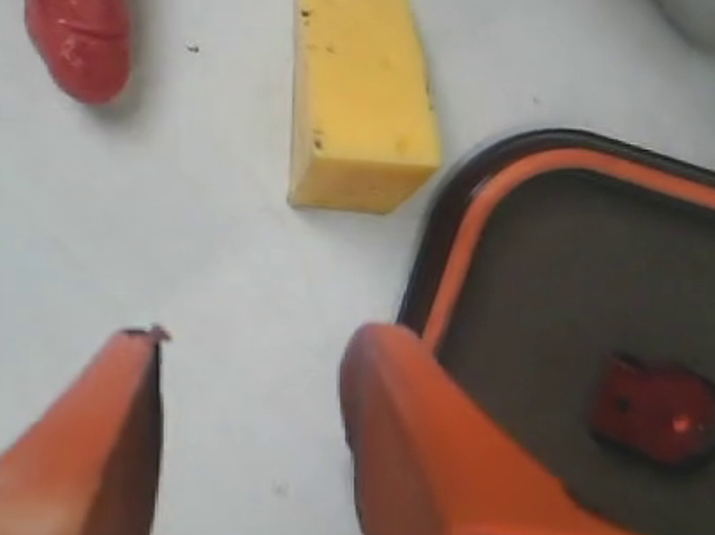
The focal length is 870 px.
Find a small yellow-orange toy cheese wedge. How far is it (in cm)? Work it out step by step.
Location: (363, 90)
Edge pixels: (293, 91), (432, 97)
Size in pixels = sqrt((432 - 293)**2 + (97 - 91)**2) = 139 px
True size ~ 3.9 cm
Distance from the camera = focal length * true size / size in pixels = 870 * 3.9 / 139 = 24.4 cm
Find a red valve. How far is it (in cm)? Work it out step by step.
Location: (654, 412)
Edge pixels: (645, 459), (677, 364)
Size in pixels = sqrt((677 - 645)**2 + (459 - 364)**2) = 100 px
True size ~ 3.2 cm
Distance from the camera = focal length * true size / size in pixels = 870 * 3.2 / 100 = 27.8 cm
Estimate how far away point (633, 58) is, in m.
0.277
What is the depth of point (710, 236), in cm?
27.8
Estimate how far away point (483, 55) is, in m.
0.270
